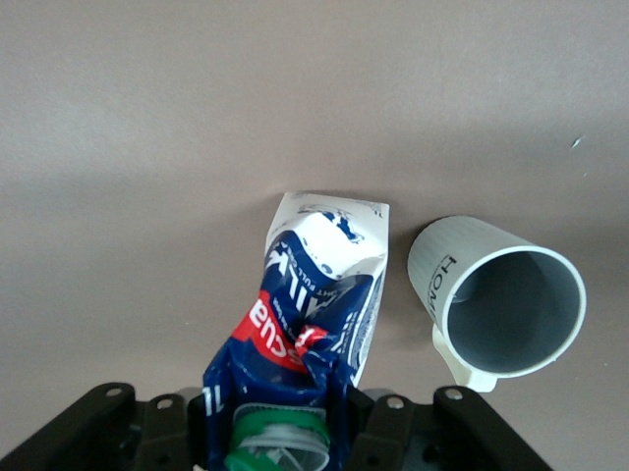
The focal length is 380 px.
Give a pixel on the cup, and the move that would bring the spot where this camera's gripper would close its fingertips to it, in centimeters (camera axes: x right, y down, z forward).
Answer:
(501, 294), offset (15.2, -2.0, 12.7)

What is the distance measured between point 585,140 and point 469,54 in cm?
11.0

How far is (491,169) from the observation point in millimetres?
285

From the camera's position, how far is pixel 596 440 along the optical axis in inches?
13.89

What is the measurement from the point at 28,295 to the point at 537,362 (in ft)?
1.25

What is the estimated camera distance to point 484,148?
281 millimetres

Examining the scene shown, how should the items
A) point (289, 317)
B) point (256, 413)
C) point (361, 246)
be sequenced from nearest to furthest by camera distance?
point (256, 413), point (289, 317), point (361, 246)

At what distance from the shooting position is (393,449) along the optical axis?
0.09 metres

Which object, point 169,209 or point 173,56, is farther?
point 169,209

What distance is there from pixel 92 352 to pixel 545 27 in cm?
43.0

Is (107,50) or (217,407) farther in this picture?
(107,50)

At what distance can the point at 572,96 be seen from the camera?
272mm

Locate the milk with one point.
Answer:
(320,294)

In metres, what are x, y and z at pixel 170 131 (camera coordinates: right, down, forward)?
(-0.107, -0.079, 0.276)

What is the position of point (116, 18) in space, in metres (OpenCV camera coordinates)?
(-0.136, -0.151, 0.256)

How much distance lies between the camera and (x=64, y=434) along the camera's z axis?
89 mm

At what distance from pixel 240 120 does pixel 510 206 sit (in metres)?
0.21

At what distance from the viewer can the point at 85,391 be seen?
1.093ft

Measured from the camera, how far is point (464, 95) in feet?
0.89
